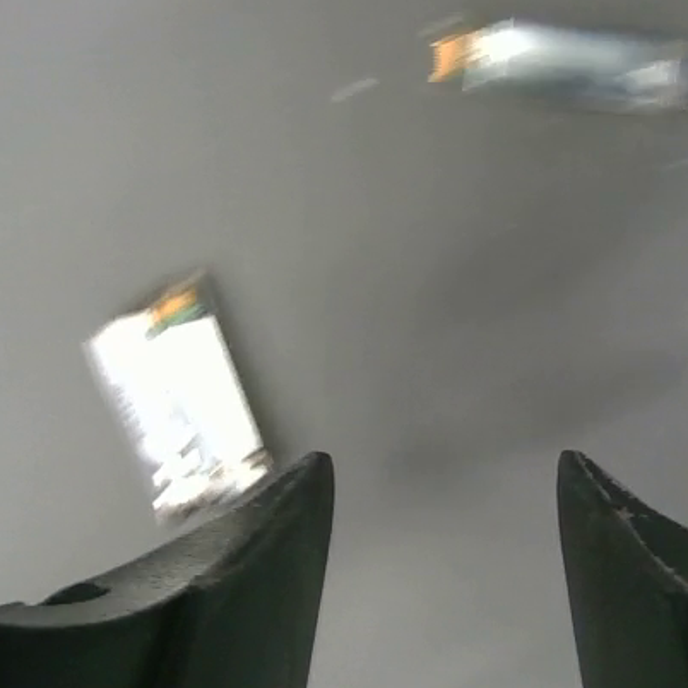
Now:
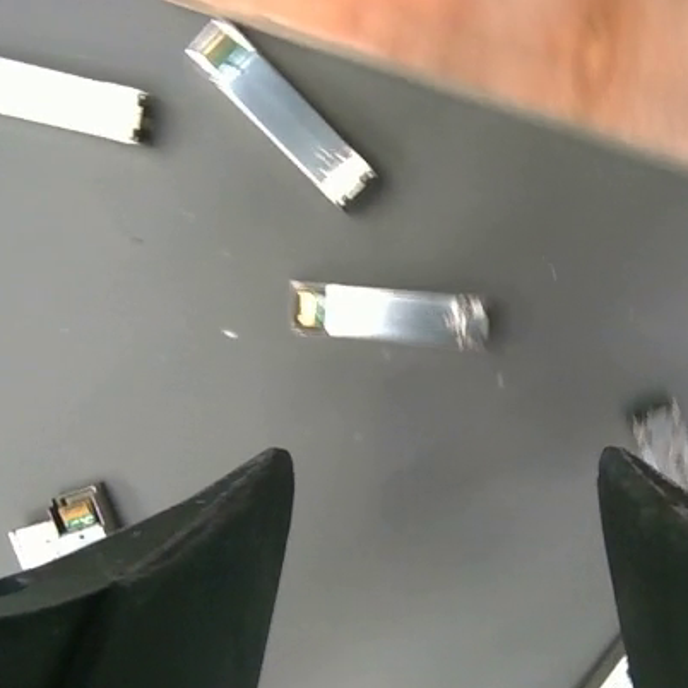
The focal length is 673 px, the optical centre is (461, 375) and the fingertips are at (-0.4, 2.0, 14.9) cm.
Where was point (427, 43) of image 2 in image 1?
out of view
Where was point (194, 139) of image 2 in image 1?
out of view
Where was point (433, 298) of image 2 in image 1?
[624, 44]
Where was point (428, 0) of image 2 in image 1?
out of view
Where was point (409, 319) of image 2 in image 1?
[593, 70]
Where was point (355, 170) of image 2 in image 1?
out of view
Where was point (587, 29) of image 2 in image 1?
out of view
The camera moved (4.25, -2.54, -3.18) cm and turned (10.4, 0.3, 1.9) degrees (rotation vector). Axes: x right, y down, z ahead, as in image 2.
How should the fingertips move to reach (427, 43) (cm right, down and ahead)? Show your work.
Same point in image 1: out of view, so can't triangulate
Depth ≈ 17.2 cm
Right of the camera = (x − centre x) × depth / focal length = (427 − 461) × 17.2 / 673 = -0.9 cm
Down from the camera = (y − centre y) × depth / focal length = (43 − 375) × 17.2 / 673 = -8.5 cm
Offset = (right, down, depth) − fingertips = (-0.9, -8.5, 17.2) − (-0.4, 2.0, 14.9) = (-0.5, -10.5, 2.3) cm
Between the fingers? no
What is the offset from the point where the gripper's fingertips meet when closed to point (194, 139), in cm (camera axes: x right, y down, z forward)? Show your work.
Same point in image 1: out of view, so can't triangulate
Depth ≈ 18.2 cm
Right of the camera = (x − centre x) × depth / focal length = (194 − 461) × 18.2 / 673 = -7.2 cm
Down from the camera = (y − centre y) × depth / focal length = (139 − 375) × 18.2 / 673 = -6.4 cm
Offset = (right, down, depth) − fingertips = (-7.2, -6.4, 18.2) − (-0.4, 2.0, 14.9) = (-6.8, -8.4, 3.3) cm
Between the fingers? no
